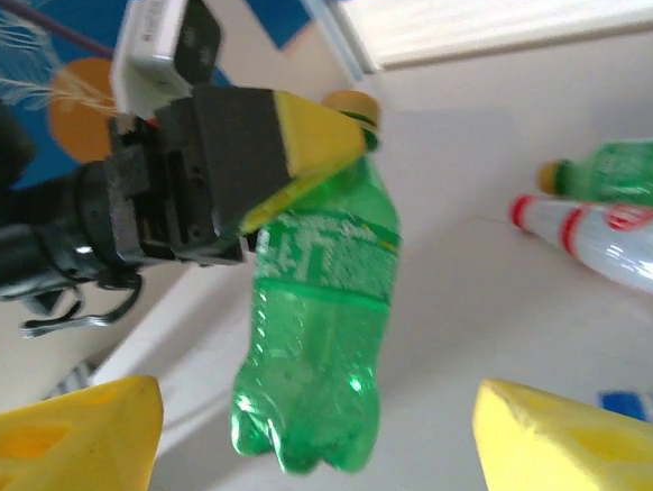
How much distance separates the camera from point [442, 212], in millimetres?
472mm.
Identify whichever of point [392, 445] and point [541, 134] lies farther from the camera.
Point [541, 134].
Determine whether point [163, 173] is positioned farther from the camera than point [615, 202].
Nope.
Is the gap between the camera and point [465, 105] smaller than 300mm?
Nope.
how far apart point [541, 134] and point [392, 445]
In millimetres, please.
351mm.
